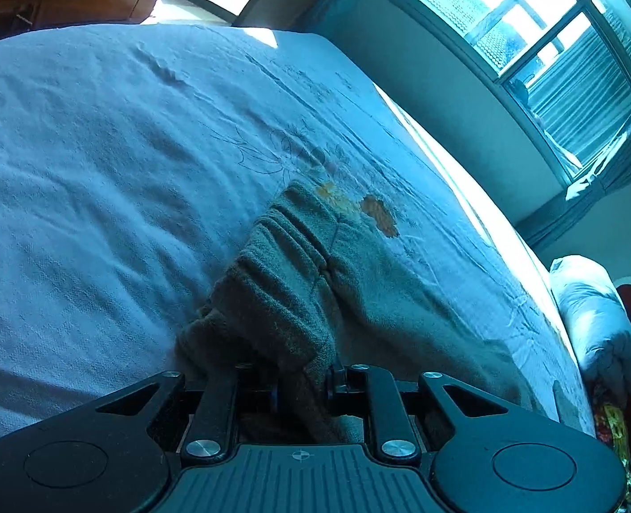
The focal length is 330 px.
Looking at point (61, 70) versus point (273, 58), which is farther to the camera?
point (273, 58)

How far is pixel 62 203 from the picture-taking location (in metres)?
0.135

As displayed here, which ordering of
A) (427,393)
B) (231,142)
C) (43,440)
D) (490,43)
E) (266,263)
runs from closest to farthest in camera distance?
(43,440) < (427,393) < (266,263) < (231,142) < (490,43)

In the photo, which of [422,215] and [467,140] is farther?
[467,140]

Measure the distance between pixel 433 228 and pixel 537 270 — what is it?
93.3cm

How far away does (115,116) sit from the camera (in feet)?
0.634

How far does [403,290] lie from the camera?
0.849ft

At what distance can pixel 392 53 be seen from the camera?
54.48 inches

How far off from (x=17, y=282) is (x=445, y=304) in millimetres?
327

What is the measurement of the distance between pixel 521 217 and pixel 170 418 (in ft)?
6.989

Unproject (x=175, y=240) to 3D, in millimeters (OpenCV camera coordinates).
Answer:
(-79, -10, 177)

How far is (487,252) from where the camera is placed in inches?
24.68

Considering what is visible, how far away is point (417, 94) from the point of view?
1470 mm

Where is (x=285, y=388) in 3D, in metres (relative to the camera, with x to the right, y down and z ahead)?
(-0.011, 0.048, 0.116)

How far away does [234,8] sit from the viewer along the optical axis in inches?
93.79

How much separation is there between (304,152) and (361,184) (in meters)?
0.090

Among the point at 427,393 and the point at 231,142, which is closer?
the point at 427,393

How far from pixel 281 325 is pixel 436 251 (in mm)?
365

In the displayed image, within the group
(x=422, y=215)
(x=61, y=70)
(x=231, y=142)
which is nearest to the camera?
(x=61, y=70)

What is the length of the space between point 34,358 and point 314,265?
0.142m

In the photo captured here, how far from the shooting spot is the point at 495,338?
39.6 cm

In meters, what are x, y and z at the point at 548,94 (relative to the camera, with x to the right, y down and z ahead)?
(1.633, -1.150, 1.693)

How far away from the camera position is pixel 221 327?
0.130m
